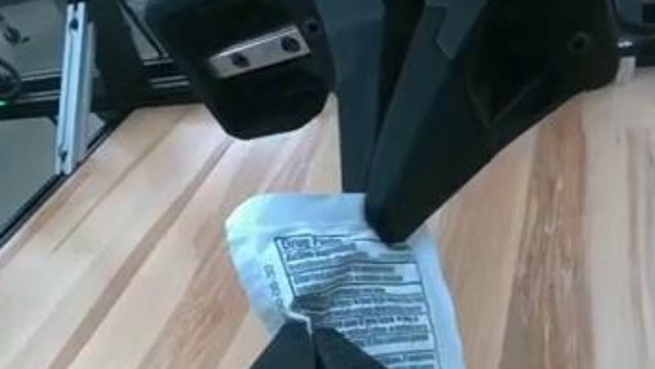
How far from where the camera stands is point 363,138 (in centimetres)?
14.7

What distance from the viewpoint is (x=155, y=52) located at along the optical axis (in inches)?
22.48

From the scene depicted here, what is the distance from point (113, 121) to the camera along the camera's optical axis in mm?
587

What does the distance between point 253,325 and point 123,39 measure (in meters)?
0.345

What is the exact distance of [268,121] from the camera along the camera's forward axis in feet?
0.741

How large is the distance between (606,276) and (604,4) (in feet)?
0.588

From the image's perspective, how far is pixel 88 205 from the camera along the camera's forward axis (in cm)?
46.6

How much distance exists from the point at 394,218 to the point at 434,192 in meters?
0.012

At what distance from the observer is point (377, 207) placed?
0.138m

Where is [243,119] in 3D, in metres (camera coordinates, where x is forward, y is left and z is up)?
(0.227, 0.031, 0.023)

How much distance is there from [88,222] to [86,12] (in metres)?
0.202

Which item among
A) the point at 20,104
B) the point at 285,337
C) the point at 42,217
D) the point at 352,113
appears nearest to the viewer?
the point at 285,337

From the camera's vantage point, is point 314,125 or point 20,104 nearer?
point 314,125

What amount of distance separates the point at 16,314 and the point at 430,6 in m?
0.337

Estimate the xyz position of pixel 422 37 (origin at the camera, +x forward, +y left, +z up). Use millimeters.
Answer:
(147, -21, 33)

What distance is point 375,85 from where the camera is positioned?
0.489 ft

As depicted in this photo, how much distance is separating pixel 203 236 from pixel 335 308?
287 mm

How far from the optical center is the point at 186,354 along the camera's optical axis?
0.311 meters

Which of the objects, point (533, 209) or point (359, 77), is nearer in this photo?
point (359, 77)

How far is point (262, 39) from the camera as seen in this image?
0.677 feet

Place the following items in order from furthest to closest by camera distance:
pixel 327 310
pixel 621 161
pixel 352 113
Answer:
pixel 621 161, pixel 352 113, pixel 327 310

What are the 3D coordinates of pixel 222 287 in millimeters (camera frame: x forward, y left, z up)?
(351, 61, -60)

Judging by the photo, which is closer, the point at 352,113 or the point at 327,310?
the point at 327,310
